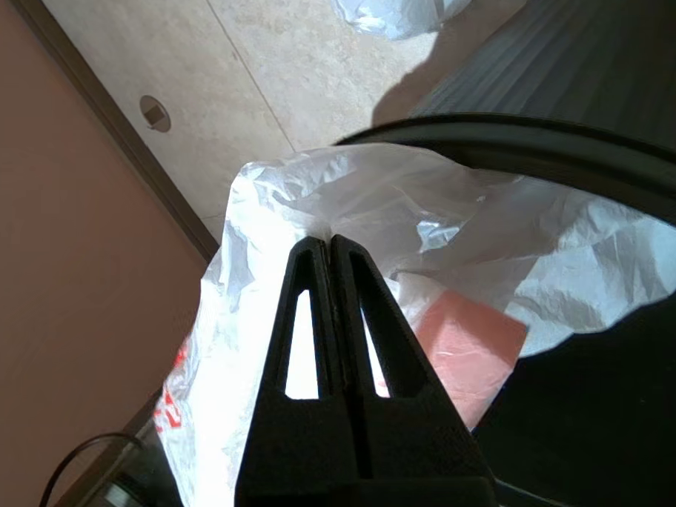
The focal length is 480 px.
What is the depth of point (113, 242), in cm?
77.0
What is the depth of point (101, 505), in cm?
66.5
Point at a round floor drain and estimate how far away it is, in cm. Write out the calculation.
Location: (152, 108)
Endpoints: (146, 96), (163, 131)
Size in pixels = √((163 - 146)² + (131 - 96)²) = 39 px
Real size ≈ 5.4 cm
Distance = focal length · real size / size in pixels = 480 · 5.4 / 39 = 66.5 cm
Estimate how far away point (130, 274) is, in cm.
79.1
